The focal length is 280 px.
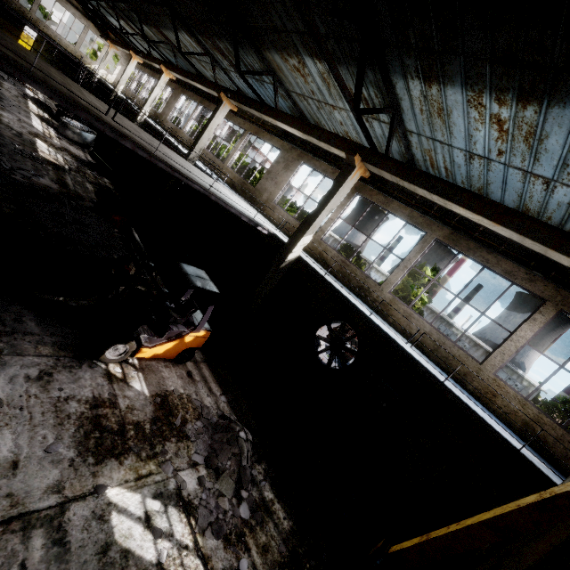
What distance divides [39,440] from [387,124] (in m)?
12.3

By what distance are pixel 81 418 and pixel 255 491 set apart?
372cm

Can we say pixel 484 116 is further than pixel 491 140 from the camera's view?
No

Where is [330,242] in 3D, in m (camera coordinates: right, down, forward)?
(10.41, -9.60, 64.69)

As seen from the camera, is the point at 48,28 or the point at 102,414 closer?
the point at 102,414

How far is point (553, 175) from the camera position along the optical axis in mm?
6875

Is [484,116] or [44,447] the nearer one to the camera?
[44,447]

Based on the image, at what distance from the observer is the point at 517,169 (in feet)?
24.8

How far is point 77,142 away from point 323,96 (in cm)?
1708

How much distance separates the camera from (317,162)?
1457 cm

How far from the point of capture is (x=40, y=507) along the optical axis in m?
3.74

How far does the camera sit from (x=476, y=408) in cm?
714

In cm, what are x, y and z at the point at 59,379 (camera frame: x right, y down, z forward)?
(-419, 176, 529)

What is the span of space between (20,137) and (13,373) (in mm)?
14754

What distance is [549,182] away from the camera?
23.5ft

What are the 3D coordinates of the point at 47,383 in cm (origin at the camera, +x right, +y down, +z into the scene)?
(-425, 176, 510)

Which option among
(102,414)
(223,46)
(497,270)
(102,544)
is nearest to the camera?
(102,544)

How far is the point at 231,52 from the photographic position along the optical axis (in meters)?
14.6

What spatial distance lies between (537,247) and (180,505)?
29.4 feet

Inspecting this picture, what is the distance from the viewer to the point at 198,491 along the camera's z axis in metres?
5.26

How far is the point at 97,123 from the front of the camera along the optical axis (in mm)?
6430

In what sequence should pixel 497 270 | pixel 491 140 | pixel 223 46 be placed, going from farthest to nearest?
pixel 223 46 → pixel 497 270 → pixel 491 140

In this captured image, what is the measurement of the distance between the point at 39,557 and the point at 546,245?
9945 millimetres
